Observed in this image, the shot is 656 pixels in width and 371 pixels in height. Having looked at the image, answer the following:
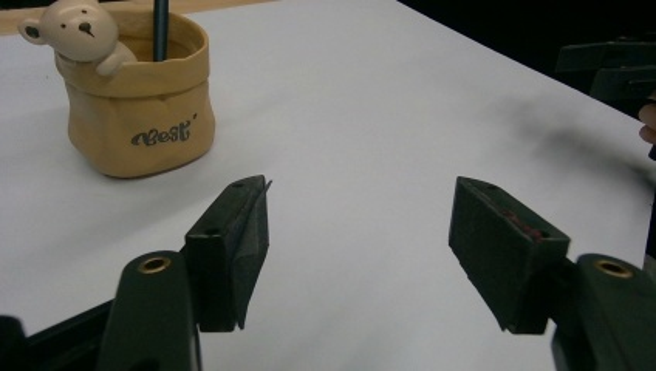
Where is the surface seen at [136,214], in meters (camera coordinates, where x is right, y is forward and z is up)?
(-0.112, 0.195, -0.016)

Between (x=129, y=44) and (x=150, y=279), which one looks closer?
(x=150, y=279)

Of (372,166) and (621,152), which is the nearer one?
(372,166)

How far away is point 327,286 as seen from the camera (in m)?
0.191

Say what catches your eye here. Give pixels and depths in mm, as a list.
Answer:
- pot (138,107): 179 mm

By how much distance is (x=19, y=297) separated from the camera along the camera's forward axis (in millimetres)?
152

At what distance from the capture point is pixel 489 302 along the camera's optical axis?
3.28 inches

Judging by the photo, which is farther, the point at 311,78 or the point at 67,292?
the point at 311,78

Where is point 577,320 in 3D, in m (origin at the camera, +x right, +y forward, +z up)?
(0.046, 0.062, -0.025)

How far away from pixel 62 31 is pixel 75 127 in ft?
0.225

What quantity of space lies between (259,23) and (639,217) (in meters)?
0.449

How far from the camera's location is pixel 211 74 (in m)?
0.313

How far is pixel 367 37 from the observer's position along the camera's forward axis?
0.453 meters

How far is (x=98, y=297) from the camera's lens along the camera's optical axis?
0.525 ft

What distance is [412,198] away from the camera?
0.846 feet

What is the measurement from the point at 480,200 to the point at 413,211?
165 mm

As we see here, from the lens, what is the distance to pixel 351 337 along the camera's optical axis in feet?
0.572

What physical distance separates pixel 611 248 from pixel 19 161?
428 millimetres
